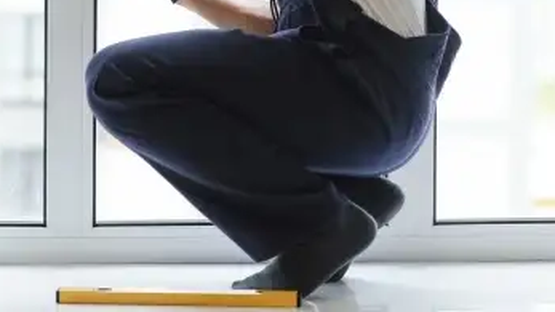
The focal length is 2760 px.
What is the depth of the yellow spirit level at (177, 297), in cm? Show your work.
Edge pixels: (55, 296), (300, 299)
Real span ≈ 37.8 cm
Apparent span = sqrt((300 - 55)^2 + (299 - 296)^2) = 245 px
Distance = focal length * real span / apparent span = 2760 * 37.8 / 245 = 425.8 cm
